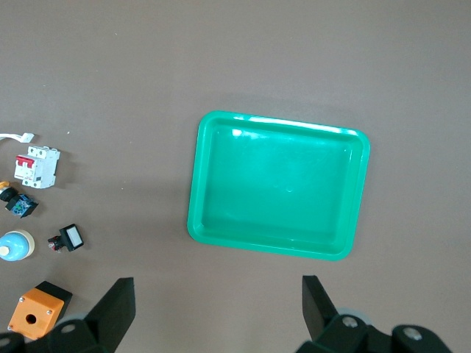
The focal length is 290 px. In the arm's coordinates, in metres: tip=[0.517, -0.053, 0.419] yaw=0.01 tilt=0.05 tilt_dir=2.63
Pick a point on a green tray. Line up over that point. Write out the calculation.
Green tray: at (277, 185)
Where the gripper would land: (238, 187)
Error right in the image: about 0.078 m
Error up in the image: about 0.003 m
Image right, in the arm's axes = (cos(yaw), sin(yaw)) = (cos(0.01), sin(0.01)) = (1.000, 0.010)
Image up, in the arm's axes = (-sin(yaw), cos(yaw)) = (-0.010, 1.000)
Move = error right * image right + error up * image up = 0.078 * (1.000, 0.010) + 0.003 * (-0.010, 1.000) = (0.078, 0.004) m
New position = tip + move = (0.517, -0.053) + (0.078, 0.004) = (0.595, -0.049) m
Distance to move = sqrt(0.078^2 + 0.004^2) = 0.078 m
Lined up before the move (within 0.02 m)? 0.078 >= 0.02, so no
